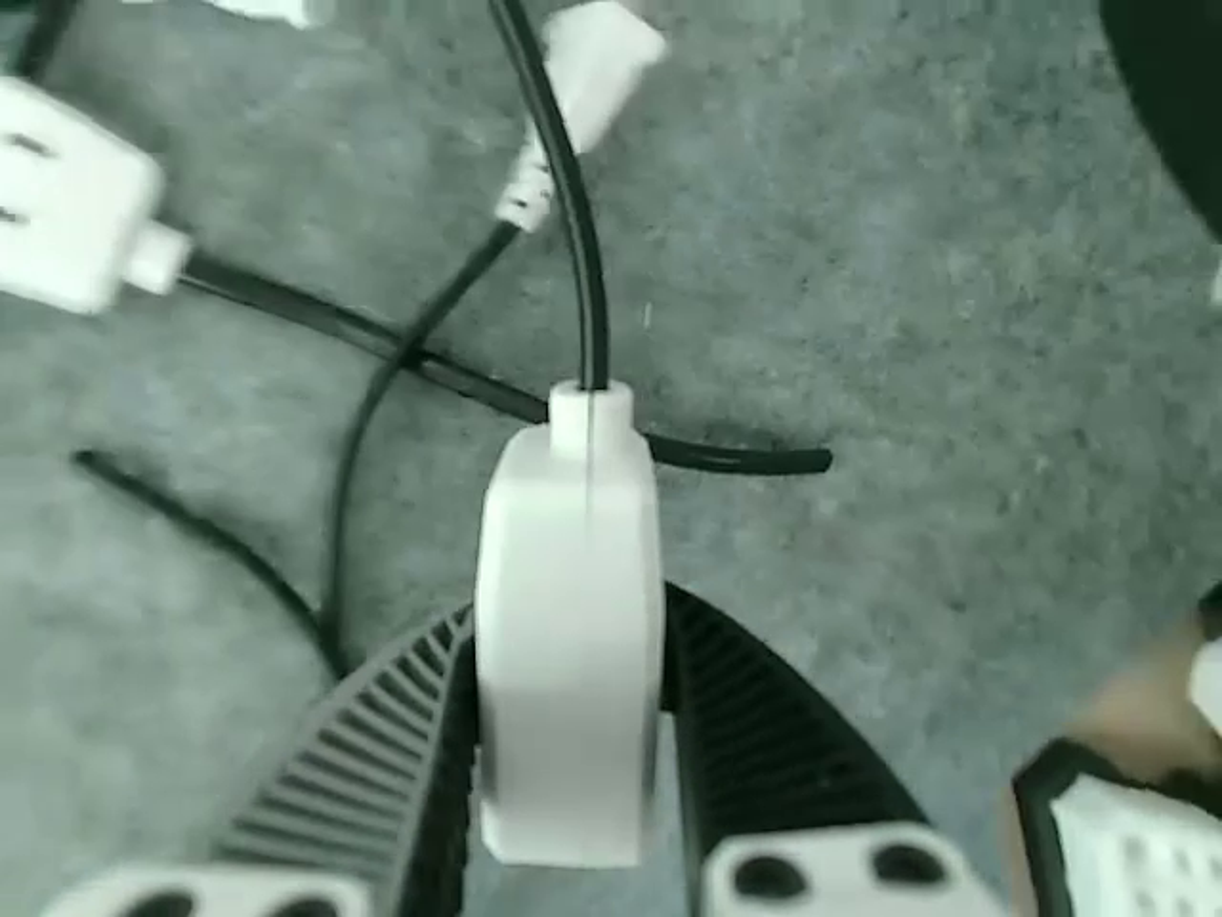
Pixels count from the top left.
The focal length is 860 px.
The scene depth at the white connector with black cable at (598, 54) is 14.8 cm.
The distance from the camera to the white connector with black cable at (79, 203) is 14.4 cm.
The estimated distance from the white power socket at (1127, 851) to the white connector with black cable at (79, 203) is 22.4 cm.
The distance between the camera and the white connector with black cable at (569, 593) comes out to 10.7 cm.
